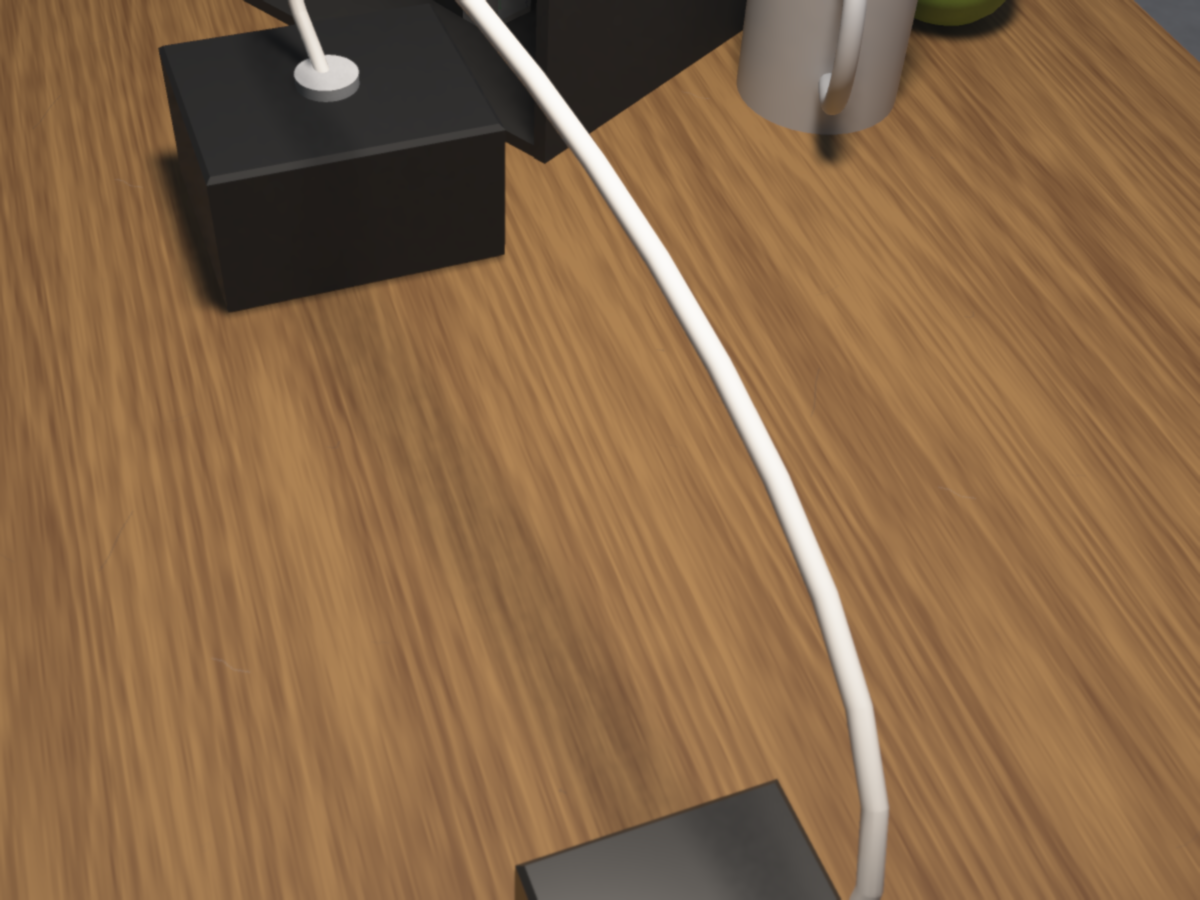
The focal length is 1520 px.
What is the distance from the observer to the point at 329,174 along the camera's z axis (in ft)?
1.862

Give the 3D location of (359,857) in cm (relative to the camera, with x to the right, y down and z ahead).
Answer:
(-7.0, 11.8, 44.2)

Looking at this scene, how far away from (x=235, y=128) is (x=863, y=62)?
0.279 meters

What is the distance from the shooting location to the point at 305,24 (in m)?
0.588

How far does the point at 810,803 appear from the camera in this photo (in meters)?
0.461

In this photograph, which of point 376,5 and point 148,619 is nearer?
point 148,619

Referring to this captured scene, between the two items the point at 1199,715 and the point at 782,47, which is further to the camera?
the point at 782,47

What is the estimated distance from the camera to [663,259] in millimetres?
357

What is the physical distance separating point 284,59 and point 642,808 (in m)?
0.332

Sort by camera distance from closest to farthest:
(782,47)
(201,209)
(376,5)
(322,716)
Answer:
1. (322,716)
2. (201,209)
3. (782,47)
4. (376,5)

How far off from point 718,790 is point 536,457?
5.82 inches

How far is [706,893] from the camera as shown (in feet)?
1.276

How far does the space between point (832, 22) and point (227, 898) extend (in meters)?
0.438

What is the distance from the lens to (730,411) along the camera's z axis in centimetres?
34.1

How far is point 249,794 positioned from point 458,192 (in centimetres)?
25.3

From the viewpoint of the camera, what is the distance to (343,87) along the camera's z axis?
1.921ft

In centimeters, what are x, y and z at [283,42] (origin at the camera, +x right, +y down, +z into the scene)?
(-12.8, -16.4, 61.4)

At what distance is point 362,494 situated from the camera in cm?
53.7

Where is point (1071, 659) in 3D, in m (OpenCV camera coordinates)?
(0.156, 0.069, 0.503)

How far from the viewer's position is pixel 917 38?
76.2 cm

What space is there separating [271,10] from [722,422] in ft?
1.112

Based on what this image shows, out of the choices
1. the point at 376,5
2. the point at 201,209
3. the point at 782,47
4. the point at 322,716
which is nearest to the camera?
the point at 322,716

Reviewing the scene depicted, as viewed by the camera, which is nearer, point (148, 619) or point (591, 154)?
point (591, 154)
